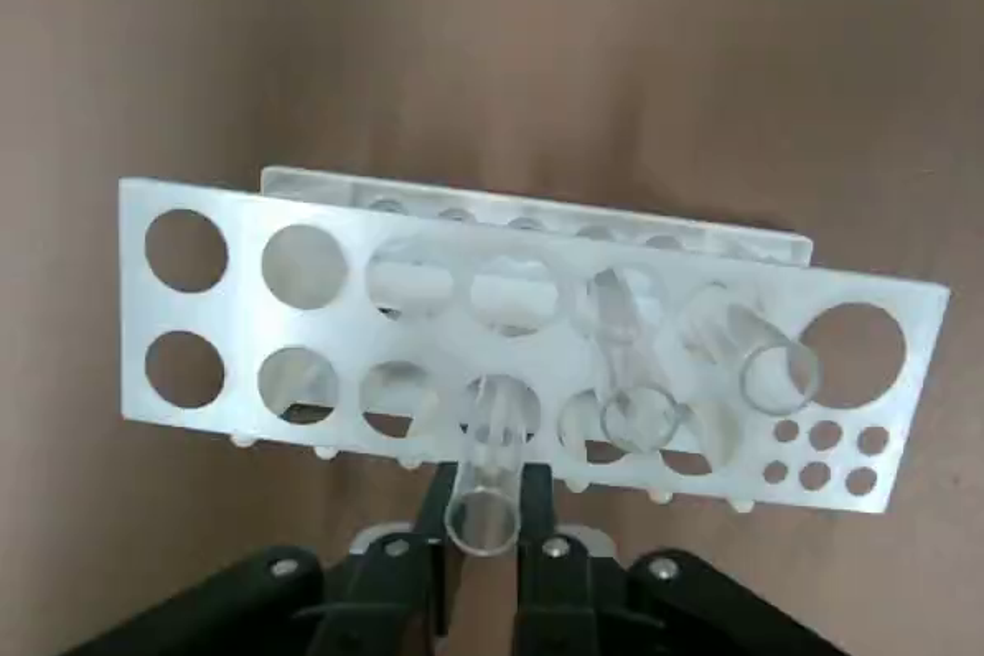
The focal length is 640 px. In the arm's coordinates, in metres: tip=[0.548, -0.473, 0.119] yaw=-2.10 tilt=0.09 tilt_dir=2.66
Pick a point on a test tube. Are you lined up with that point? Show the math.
Test tube: at (482, 520)
Going straight down, the gripper lands at: (496, 497)
Offset right in the image: about -0.001 m
Offset up in the image: about 0.009 m (as if seen from straight overhead; perspective puts the point's pixel below the landing spot)
Image right, in the arm's axes = (cos(yaw), sin(yaw)) = (cos(-2.10), sin(-2.10)) = (-0.505, -0.863)
Image up, in the arm's axes = (-sin(yaw), cos(yaw)) = (0.863, -0.505)
Move = offset right * image right + offset up * image up = -0.001 * (-0.505, -0.863) + 0.009 * (0.863, -0.505) = (0.008, -0.004) m
New position = tip + move = (0.548, -0.473) + (0.008, -0.004) = (0.556, -0.477) m
Length of the move = sqrt(0.008^2 + (-0.004)^2) = 0.009 m
Lined up (within 0.02 m)? 0.009 < 0.02, so yes
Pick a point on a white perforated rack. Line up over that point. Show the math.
White perforated rack: at (416, 277)
Going straight down, the gripper lands at: (496, 497)
Offset right in the image: about -0.022 m
Offset up in the image: about 0.048 m
Image right, in the arm's axes = (cos(yaw), sin(yaw)) = (cos(-2.10), sin(-2.10)) = (-0.505, -0.863)
Image up, in the arm's axes = (-sin(yaw), cos(yaw)) = (0.863, -0.505)
Move = offset right * image right + offset up * image up = -0.022 * (-0.505, -0.863) + 0.048 * (0.863, -0.505) = (0.053, -0.005) m
New position = tip + move = (0.548, -0.473) + (0.053, -0.005) = (0.601, -0.478) m
Length of the move = sqrt(0.053^2 + (-0.005)^2) = 0.053 m
Lined up before moving (within 0.02 m)? 0.053 >= 0.02, so no
